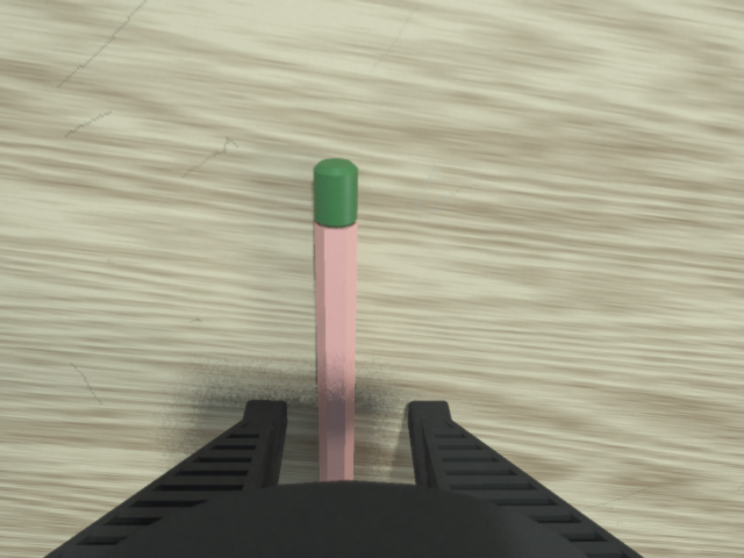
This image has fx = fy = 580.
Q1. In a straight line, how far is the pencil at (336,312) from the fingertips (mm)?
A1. approx. 29mm

